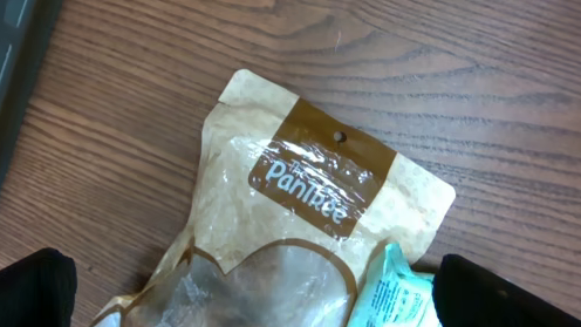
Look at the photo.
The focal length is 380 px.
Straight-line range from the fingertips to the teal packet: 14.9 cm.
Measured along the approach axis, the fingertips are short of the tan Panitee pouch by 11.4 cm.
